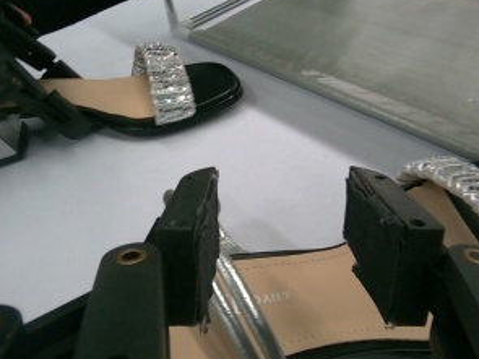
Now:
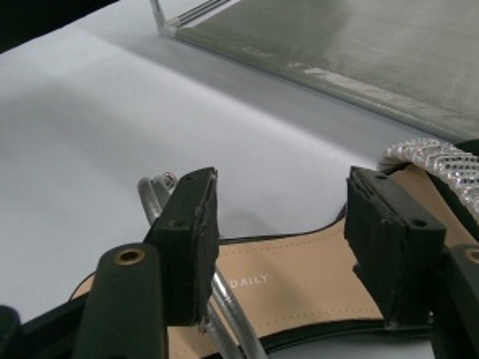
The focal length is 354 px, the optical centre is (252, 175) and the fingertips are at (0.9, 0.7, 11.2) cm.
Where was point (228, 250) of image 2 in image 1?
[248, 265]
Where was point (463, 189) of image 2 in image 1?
out of view
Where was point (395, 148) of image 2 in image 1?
[415, 165]
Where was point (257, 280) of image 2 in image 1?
[279, 297]
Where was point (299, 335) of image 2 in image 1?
[322, 355]
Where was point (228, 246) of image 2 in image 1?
[247, 260]
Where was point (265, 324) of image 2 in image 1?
[288, 342]
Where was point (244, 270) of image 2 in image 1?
[265, 286]
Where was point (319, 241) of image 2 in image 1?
[337, 257]
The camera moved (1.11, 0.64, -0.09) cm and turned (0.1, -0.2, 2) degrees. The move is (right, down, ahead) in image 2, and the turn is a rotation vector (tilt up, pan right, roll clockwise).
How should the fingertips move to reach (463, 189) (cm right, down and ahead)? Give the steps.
In image 1: out of view, so can't triangulate
Depth ≈ 14.9 cm
Right of the camera = (x - centre x) · depth / focal length = (463 - 252) · 14.9 / 354 = 8.9 cm
Down from the camera = (y - centre y) · depth / focal length = (189 - 175) · 14.9 / 354 = 0.6 cm
Offset = (right, down, depth) - fingertips = (8.9, 0.6, 14.9) - (0.9, 0.7, 11.2) = (8.0, -0.1, 3.7) cm
Between the fingers? no
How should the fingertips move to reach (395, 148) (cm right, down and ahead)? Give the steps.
In image 1: (415, 165)
Lens distortion: small
With the camera's turn undone = (415, 165) rotated by (-0.1, 0.2, -2) degrees = (416, 160)
Parallax in x = 416 - 395 = 21 px
Pixels from centre = 416 - 252 = 164 px
Depth = (focal length · move right - pixels from centre · move ahead) / parallax = (354 · 1.11 - 164 · (-0.09)) / 21 = (392.94 - (-14.76)) / 21 = 407.7 / 21 = 19.4 cm
Right of the camera = (x - centre x) · depth / focal length = (395 - 252) · 19.4 / 354 = 7.8 cm
Down from the camera = (y - centre y) · depth / focal length = (148 - 175) · 19.4 / 354 = -1.5 cm
Offset = (right, down, depth) - fingertips = (7.8, -1.5, 19.4) - (0.9, 0.7, 11.2) = (6.9, -2.2, 8.2) cm
Between the fingers? no
